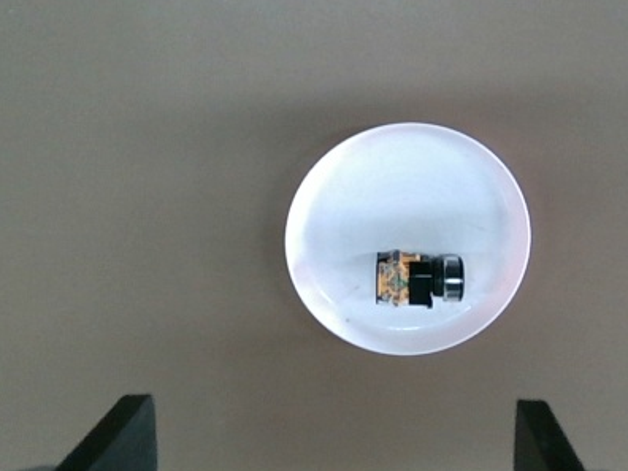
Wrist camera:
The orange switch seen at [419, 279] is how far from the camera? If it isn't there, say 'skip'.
It's about 17.9 inches away.
